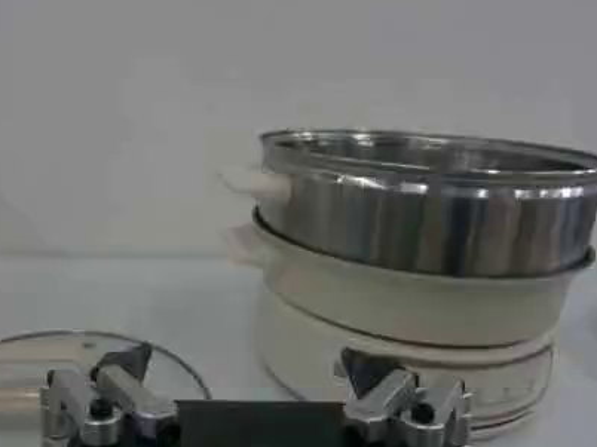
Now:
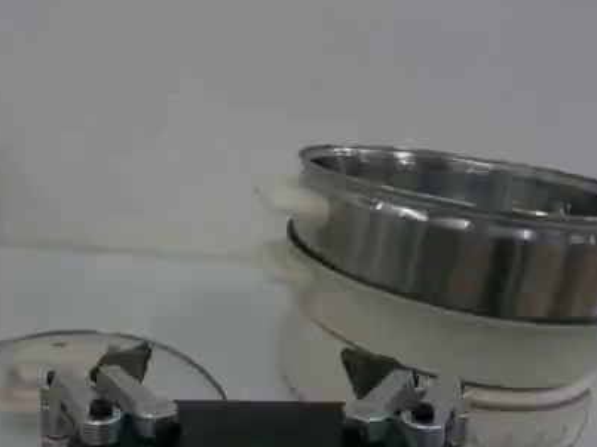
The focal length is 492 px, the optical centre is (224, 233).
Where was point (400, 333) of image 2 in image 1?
[368, 301]
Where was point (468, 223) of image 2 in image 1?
[426, 187]
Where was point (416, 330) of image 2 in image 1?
[383, 297]
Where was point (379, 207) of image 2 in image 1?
[339, 180]
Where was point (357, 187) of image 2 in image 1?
[316, 162]
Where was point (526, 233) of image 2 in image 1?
[481, 192]
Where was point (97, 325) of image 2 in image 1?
[72, 326]
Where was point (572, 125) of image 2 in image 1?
[524, 100]
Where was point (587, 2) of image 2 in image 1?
out of view
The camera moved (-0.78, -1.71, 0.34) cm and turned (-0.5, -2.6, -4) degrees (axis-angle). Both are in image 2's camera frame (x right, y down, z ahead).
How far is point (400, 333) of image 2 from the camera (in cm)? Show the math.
Match in image 1: (368, 301)
Lens distortion: small
With the camera's turn undone = (368, 301) rotated by (0.5, 2.6, 4) degrees = (387, 308)
Disparity in y = 308 - 333 = -25 px
Pixels from centre = 308 - 233 = 75 px
Depth = (focal length * move down - pixels from centre * move ahead) / disparity = (492 * (-1.71) - 75 * 0.34) / (-25) = (-841.32 - 25.5) / (-25) = -866.82 / (-25) = 34.7 cm
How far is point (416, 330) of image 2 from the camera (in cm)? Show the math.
Match in image 1: (383, 297)
Lens distortion: small
With the camera's turn undone = (383, 297) rotated by (0.5, 2.6, 4) degrees = (403, 305)
Disparity in y = 305 - 330 = -25 px
Pixels from centre = 305 - 233 = 72 px
Depth = (focal length * move down - pixels from centre * move ahead) / disparity = (492 * (-1.71) - 72 * 0.34) / (-25) = (-841.32 - 24.48) / (-25) = -865.8 / (-25) = 34.6 cm
